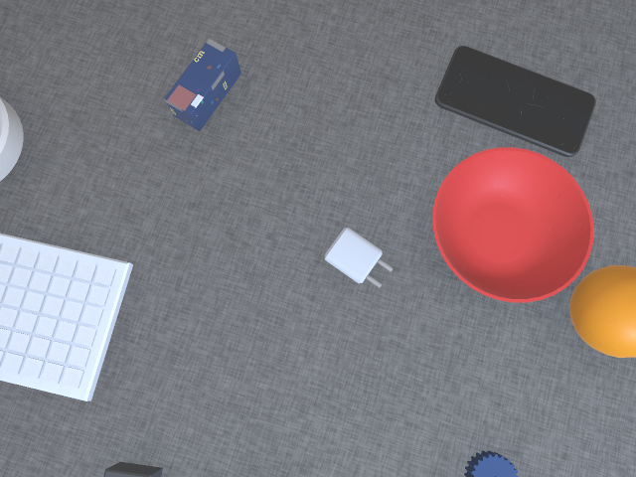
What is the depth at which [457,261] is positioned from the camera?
1.679ft

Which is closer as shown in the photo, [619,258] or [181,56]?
[619,258]

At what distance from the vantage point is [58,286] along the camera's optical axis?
1.674 feet

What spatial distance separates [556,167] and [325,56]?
26.1 centimetres

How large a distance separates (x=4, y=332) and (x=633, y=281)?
555 mm

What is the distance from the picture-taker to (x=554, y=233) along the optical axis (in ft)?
1.72

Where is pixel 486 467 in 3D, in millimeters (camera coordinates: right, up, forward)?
(145, -197, 469)

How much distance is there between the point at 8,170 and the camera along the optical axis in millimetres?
547

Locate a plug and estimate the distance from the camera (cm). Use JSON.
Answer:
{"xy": [355, 256], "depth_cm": 51.8}

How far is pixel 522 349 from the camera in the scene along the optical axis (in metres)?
0.51

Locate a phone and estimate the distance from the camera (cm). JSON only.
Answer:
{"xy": [516, 100], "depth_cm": 56.1}

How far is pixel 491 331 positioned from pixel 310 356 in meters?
0.17

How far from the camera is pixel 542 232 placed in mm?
532

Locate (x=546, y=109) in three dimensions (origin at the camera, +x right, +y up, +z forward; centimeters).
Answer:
(23.3, 13.2, 55.9)

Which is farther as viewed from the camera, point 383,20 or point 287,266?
point 383,20

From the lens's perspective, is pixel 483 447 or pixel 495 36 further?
pixel 495 36

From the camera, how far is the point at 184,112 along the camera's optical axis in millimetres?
531

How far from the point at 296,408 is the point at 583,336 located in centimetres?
26.4

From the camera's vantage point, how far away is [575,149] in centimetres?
54.9
